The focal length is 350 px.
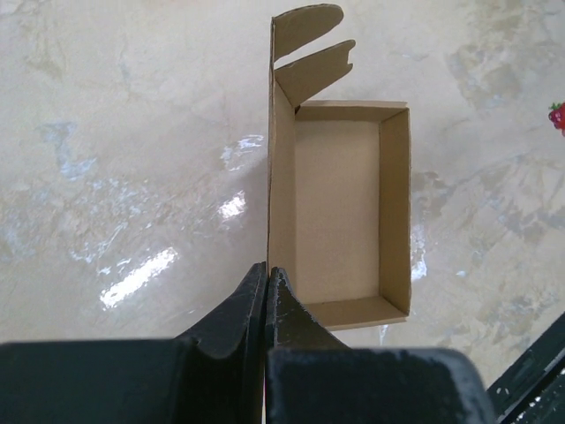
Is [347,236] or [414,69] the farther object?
[414,69]

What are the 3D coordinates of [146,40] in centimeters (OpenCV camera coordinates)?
(-13.6, -16.7, 32.6)

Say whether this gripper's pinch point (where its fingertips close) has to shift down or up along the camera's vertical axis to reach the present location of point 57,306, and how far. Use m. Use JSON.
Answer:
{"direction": "down", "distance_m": 0.056}

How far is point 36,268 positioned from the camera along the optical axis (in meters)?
0.296

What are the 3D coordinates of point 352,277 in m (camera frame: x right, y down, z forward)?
(0.061, 0.060, 0.326)

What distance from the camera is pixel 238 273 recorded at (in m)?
0.321

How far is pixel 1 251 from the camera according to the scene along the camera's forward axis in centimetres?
29.3

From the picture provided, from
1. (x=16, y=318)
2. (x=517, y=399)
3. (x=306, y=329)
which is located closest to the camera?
(x=306, y=329)

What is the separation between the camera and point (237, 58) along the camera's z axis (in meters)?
0.337

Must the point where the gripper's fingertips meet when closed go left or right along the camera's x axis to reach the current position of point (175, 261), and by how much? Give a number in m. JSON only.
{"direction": "left", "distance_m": 0.095}

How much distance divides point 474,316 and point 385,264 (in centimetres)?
12.2

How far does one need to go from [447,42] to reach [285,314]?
0.396 m

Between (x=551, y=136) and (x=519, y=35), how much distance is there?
4.73 inches

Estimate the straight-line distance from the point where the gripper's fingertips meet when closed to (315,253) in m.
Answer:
0.175

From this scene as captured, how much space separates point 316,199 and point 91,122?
21.8 centimetres

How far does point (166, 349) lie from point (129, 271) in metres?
0.306

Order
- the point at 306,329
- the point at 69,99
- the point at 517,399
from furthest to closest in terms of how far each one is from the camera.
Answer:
the point at 517,399
the point at 69,99
the point at 306,329

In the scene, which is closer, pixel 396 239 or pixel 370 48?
pixel 396 239

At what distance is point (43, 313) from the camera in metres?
0.294

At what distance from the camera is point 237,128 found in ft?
1.088

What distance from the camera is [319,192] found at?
0.317m

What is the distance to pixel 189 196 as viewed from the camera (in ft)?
1.050

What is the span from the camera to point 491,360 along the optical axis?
352 millimetres

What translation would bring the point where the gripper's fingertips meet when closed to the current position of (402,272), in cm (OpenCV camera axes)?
(10.8, 2.6, 15.3)

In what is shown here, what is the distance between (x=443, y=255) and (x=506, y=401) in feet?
0.532

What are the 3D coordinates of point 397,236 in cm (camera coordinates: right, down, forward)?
(9.7, 1.9, 30.4)

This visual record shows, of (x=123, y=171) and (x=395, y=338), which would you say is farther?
(x=395, y=338)
